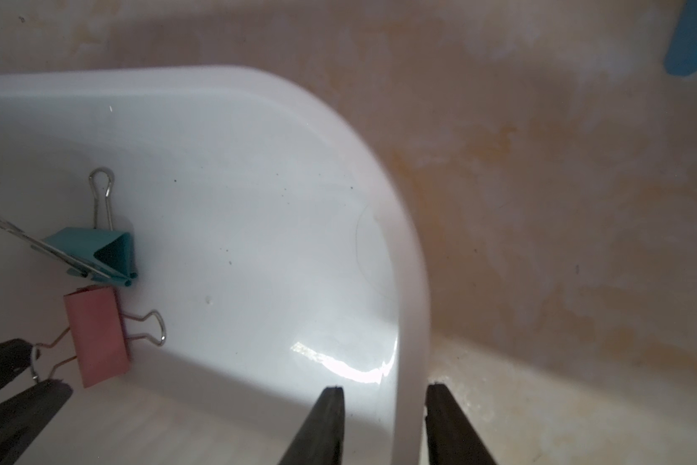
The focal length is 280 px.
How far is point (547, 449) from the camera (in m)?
0.120
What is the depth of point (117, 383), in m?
0.179
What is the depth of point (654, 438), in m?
0.108
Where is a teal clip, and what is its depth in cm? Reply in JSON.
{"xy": [98, 252], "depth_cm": 16.0}
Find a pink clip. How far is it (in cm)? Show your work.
Position in the image: (98, 335)
Endpoints: (87, 287), (108, 378)
Apparent span = sqrt((108 - 87)^2 + (378 - 287)^2) = 93 px
Physical span: about 5.4 cm
Distance from the camera = focal length * physical span / apparent span = 280 * 5.4 / 93 = 16.3 cm
